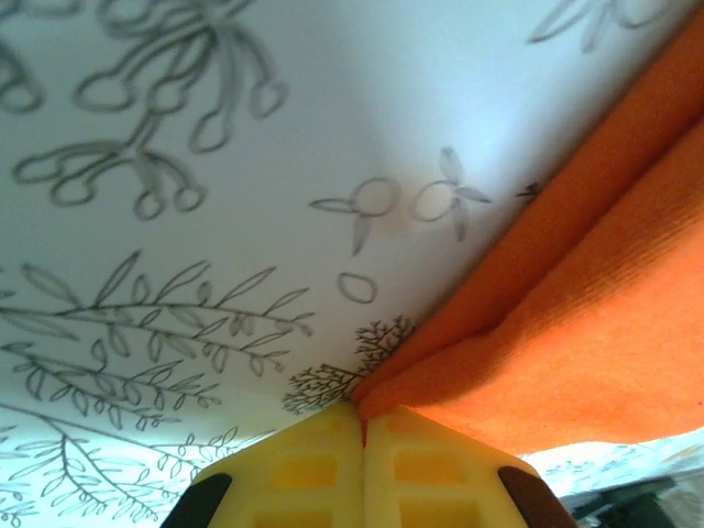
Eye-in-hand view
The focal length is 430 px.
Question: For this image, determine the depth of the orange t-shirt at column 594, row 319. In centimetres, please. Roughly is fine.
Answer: 7 centimetres.

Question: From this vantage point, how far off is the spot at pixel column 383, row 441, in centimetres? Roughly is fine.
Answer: 7 centimetres.

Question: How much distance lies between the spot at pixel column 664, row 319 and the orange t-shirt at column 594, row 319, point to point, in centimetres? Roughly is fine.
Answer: 4 centimetres.

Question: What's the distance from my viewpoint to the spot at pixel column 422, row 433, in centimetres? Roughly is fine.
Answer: 7 centimetres.

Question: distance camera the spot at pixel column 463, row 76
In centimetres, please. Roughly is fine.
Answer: 5 centimetres.

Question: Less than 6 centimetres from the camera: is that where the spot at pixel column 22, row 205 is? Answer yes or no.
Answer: Yes.

